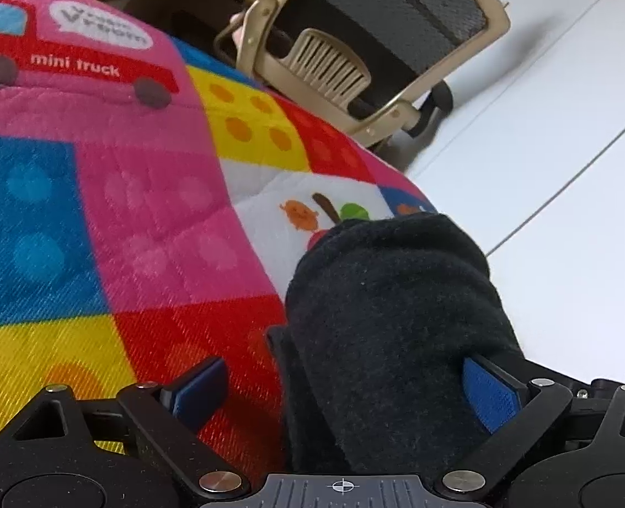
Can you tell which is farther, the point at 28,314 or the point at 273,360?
the point at 273,360

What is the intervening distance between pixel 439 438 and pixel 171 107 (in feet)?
0.756

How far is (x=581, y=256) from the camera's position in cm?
48.3

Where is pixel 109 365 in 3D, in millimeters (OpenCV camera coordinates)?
(-71, 38, 129)

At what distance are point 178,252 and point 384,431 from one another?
0.121 metres

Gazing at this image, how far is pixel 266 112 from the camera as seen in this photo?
318mm

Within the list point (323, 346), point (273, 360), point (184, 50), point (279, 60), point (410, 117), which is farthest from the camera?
point (410, 117)

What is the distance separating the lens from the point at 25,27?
0.581 ft

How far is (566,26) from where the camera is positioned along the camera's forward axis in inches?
27.91

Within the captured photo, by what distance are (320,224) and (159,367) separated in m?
0.167

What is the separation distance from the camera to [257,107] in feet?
1.028

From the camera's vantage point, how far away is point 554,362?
1.470ft

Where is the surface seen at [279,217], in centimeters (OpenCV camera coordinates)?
(-2.0, -2.3, 25.8)

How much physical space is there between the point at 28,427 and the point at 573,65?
914 millimetres

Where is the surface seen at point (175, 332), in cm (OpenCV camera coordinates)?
(-5.5, 3.1, 15.8)

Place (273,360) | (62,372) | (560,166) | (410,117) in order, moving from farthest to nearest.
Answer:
(410,117)
(560,166)
(273,360)
(62,372)

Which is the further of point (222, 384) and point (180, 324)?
point (180, 324)

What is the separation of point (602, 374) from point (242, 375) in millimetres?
430

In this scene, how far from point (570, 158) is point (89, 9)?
67.4cm

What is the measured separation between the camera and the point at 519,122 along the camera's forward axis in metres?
0.720

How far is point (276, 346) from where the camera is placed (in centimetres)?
17.9

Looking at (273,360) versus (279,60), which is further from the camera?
(279,60)

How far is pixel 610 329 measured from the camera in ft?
1.306
